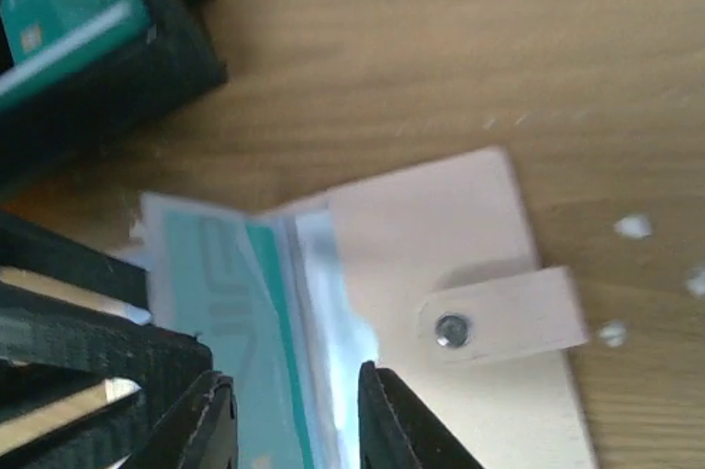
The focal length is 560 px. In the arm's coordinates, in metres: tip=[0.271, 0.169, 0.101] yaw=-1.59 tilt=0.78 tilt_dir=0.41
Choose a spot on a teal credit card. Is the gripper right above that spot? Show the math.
Teal credit card: at (218, 287)
Where the gripper would land: (403, 374)
Error right in the picture ≈ -0.046 m
Error up in the picture ≈ 0.026 m
Picture right, in the arm's axes = (cos(yaw), sin(yaw)) = (cos(-1.59), sin(-1.59)) = (-0.019, -1.000)
Picture up, in the arm's axes = (-sin(yaw), cos(yaw)) = (1.000, -0.019)
Move = error right × picture right + error up × picture up = -0.046 × (-0.019, -1.000) + 0.026 × (1.000, -0.019) = (0.027, 0.046) m
Goal = tip + move = (0.271, 0.169) + (0.027, 0.046) = (0.298, 0.215) m
Length of the move = √(0.027² + 0.046²) = 0.053 m
Lined up (within 0.02 m)? 0.053 ≥ 0.02, so no
